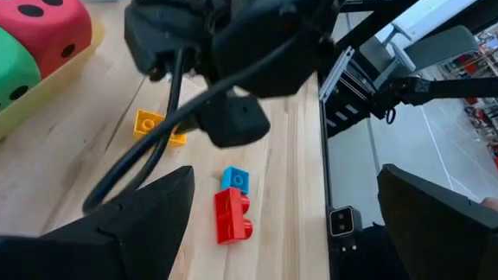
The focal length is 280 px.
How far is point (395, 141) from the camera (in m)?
3.059
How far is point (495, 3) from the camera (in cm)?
328.9
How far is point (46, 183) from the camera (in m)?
0.262
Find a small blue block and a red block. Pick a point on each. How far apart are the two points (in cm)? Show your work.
Small blue block: at (234, 176), depth ≈ 37.9 cm
Red block: at (234, 227), depth ≈ 32.9 cm
Gap across the image ≈ 5.2 cm
Depth gap = 37.9 − 32.9 = 5.0 cm
Distance = √(gap across the image² + depth gap²) = √(5.2² + 5.0²) = 7.2 cm
